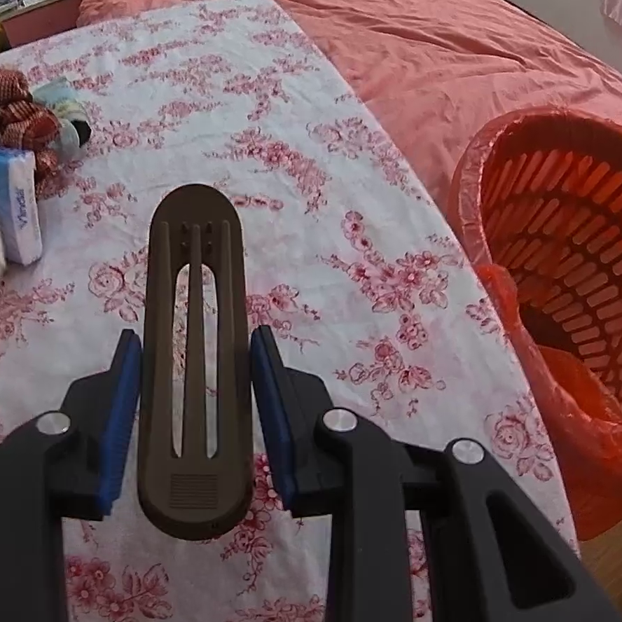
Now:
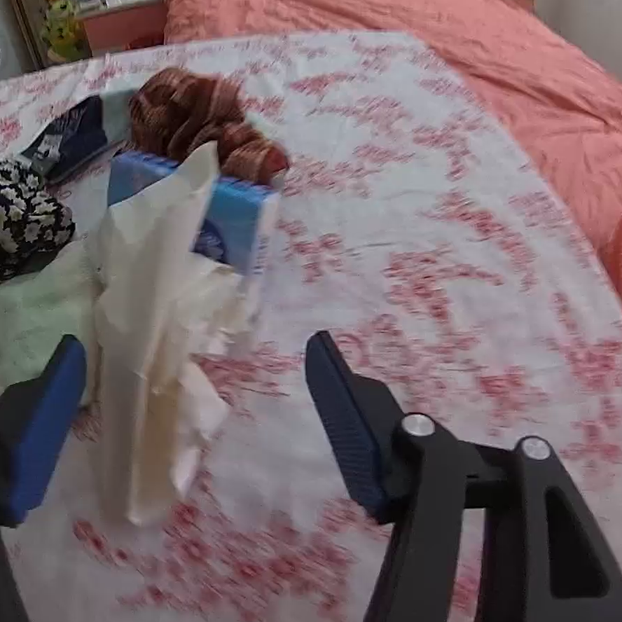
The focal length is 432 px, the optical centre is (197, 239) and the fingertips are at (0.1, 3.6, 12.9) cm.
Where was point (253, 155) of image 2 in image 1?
[20, 126]
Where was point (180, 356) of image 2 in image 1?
out of view
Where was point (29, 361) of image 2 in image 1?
out of view
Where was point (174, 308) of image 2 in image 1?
out of view
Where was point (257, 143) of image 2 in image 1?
[32, 117]
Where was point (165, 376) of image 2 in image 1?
out of view
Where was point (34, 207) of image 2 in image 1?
out of view
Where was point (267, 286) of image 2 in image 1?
[53, 234]
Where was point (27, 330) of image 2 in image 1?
out of view
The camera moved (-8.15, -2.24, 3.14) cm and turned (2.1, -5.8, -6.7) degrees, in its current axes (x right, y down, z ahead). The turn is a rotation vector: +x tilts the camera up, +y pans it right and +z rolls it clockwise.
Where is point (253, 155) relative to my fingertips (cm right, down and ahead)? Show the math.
Match in image 1: (20, 126)
Lens distortion: too large to triangulate
Depth ≈ 17.1 cm
Right of the camera = (x - centre x) * depth / focal length = (253 - 197) * 17.1 / 432 = 2.2 cm
Down from the camera = (y - centre y) * depth / focal length = (155 - 239) * 17.1 / 432 = -3.3 cm
Offset = (right, down, depth) - fingertips = (2.2, -3.3, 17.1) - (0.1, 3.6, 12.9) = (2.1, -6.9, 4.2) cm
Between the fingers? no
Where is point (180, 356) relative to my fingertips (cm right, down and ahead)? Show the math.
Match in image 1: out of view, so can't triangulate
Depth ≈ 12.5 cm
Right of the camera = (x - centre x) * depth / focal length = (180 - 197) * 12.5 / 432 = -0.5 cm
Down from the camera = (y - centre y) * depth / focal length = (356 - 239) * 12.5 / 432 = 3.4 cm
Offset = (right, down, depth) - fingertips = (-0.5, 3.4, 12.5) - (0.1, 3.6, 12.9) = (-0.6, -0.2, -0.4) cm
Between the fingers? yes
